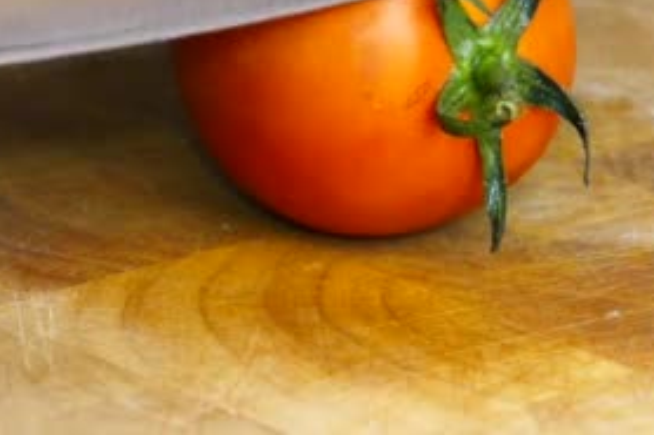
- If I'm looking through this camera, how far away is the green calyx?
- About 0.425 meters
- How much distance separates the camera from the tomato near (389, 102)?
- About 0.427 meters
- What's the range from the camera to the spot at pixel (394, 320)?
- About 0.425 meters
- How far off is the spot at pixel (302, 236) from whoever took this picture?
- About 0.450 meters
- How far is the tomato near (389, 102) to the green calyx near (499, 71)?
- About 0.015 meters
